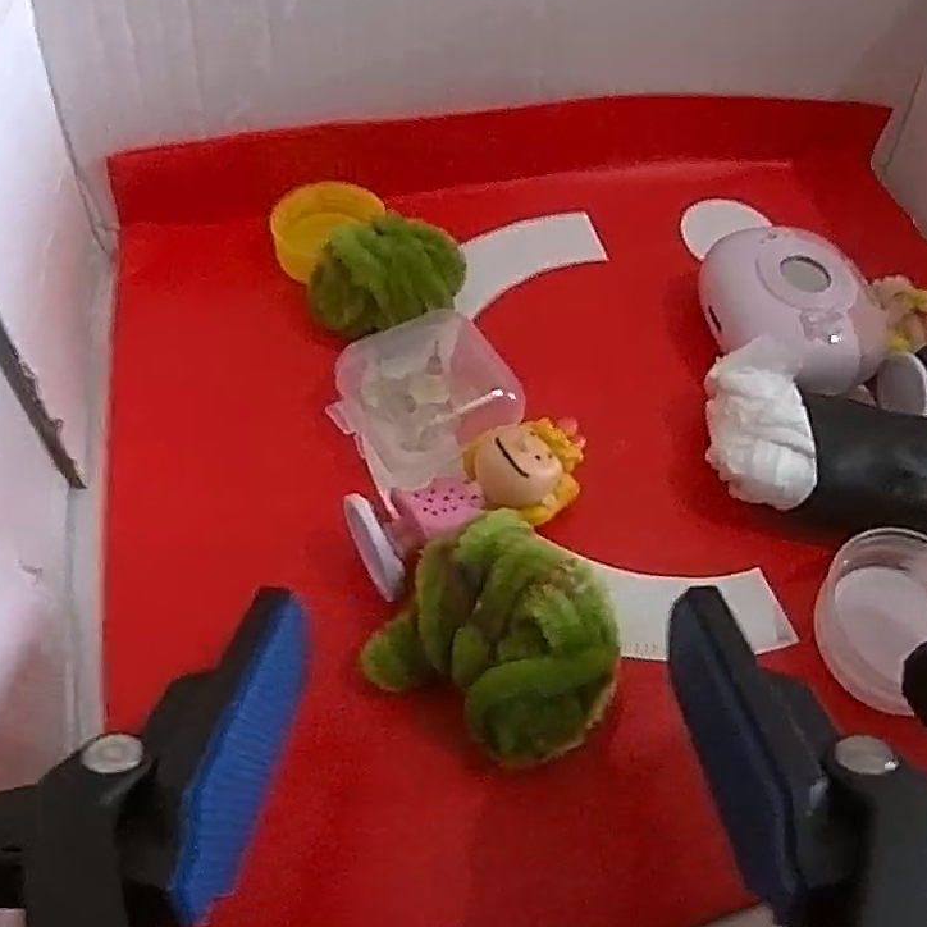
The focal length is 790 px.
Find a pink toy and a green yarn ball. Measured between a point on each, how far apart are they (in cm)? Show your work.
Pink toy: pixel (794, 304), depth ≈ 17.9 cm
Green yarn ball: pixel (506, 649), depth ≈ 11.8 cm
Difference in the image plane ≈ 9.5 cm
Depth difference = 17.9 − 11.8 = 6.1 cm
Distance = √(difference in the image plane² + depth difference²) = √(9.5² + 6.1²) = 11.3 cm
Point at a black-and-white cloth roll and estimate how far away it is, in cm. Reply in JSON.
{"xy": [832, 457], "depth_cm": 15.5}
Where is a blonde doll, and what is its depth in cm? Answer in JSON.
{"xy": [525, 470], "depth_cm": 14.9}
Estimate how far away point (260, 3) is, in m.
0.17
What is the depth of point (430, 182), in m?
0.22
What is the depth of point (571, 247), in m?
0.22
